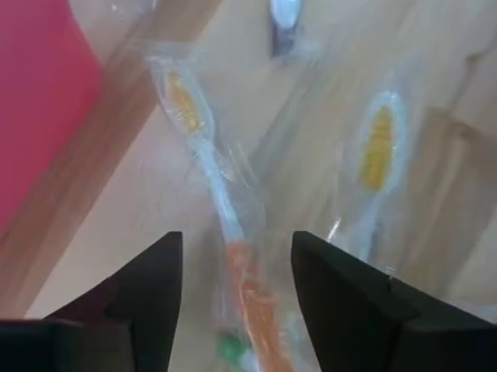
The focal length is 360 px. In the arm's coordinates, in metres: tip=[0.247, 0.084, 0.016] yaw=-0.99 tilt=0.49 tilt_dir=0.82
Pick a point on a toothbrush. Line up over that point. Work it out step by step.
Toothbrush: pixel (187, 108)
Where the gripper would land: (246, 243)
Error right in the image ≈ -0.023 m
Error up in the image ≈ 0.053 m
Image right, in the arm's axes = (cos(yaw), sin(yaw)) = (cos(-0.99), sin(-0.99)) = (0.549, -0.836)
Image up, in the arm's axes = (-sin(yaw), cos(yaw)) = (0.836, 0.549)
Move = error right × image right + error up × image up = -0.023 × (0.549, -0.836) + 0.053 × (0.836, 0.549) = (0.032, 0.048) m
Goal = tip + move = (0.247, 0.084) + (0.032, 0.048) = (0.279, 0.132) m
Length of the move = √(0.032² + 0.048²) = 0.058 m
Lined up before moving (within 0.02 m)? 0.058 ≥ 0.02, so no
